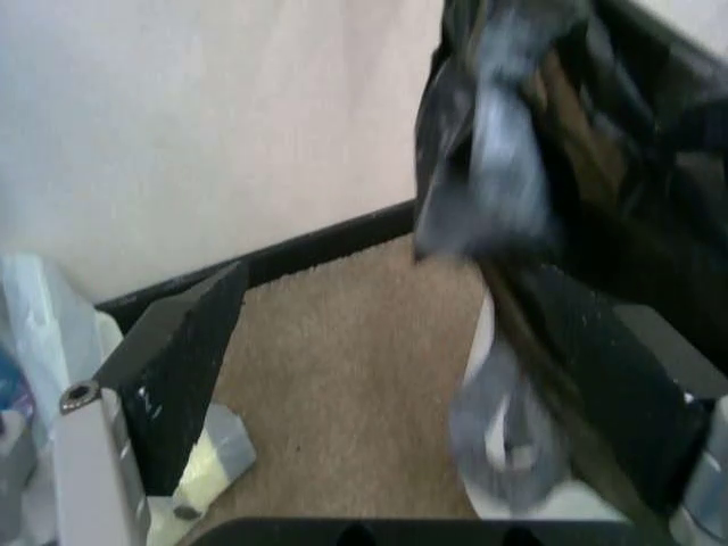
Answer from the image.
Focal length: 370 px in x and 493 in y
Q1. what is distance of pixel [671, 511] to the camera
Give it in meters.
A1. 0.077 m

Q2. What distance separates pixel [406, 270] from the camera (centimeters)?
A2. 61.0 cm

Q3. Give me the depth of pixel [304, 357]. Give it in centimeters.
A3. 51.6 cm

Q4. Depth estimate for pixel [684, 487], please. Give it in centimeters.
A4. 7.6 cm

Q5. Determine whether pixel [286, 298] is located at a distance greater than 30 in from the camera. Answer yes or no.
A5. no

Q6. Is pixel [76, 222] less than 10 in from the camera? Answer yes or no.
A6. no

